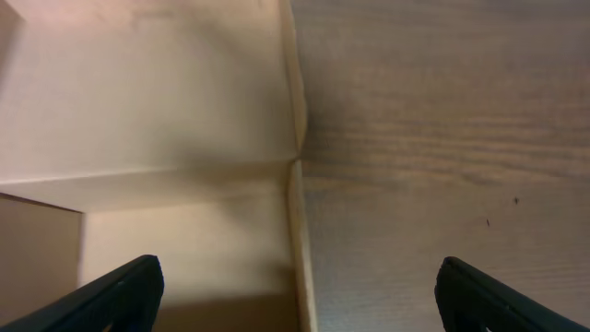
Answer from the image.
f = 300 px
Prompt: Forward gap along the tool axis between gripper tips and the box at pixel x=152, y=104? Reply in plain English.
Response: Looks like 4.9 in.

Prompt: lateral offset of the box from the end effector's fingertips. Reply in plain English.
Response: Just about 3.7 in left.

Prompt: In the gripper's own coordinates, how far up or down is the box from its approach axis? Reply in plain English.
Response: Moving 0.9 in up aligns it.

